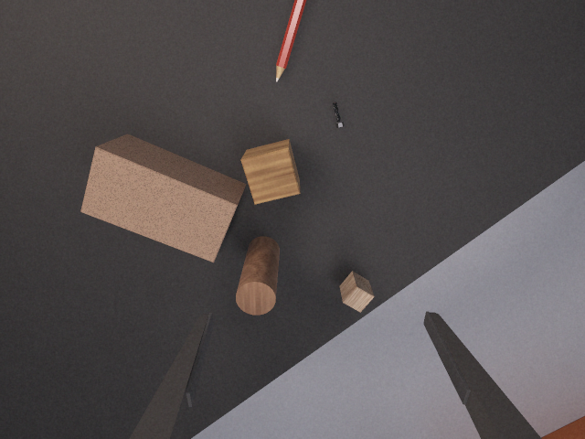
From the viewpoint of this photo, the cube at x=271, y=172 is 0.30 m away.
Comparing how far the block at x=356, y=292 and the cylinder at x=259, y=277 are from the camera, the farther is the block.
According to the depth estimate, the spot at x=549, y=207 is 1.23 m from the camera.
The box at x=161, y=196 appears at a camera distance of 0.29 m.
